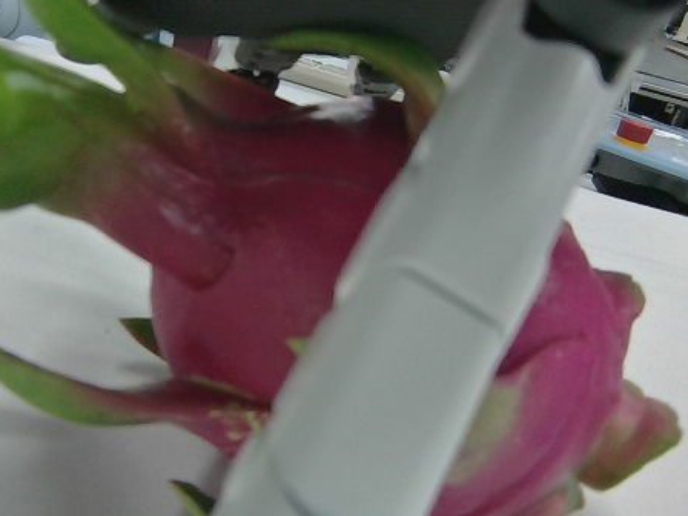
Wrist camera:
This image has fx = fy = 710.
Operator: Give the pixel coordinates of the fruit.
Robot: (x=280, y=310)
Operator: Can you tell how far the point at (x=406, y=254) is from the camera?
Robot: The point at (x=406, y=254) sits about 7.1 centimeters away.
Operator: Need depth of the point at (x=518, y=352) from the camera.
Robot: Close to 12.7 centimeters.
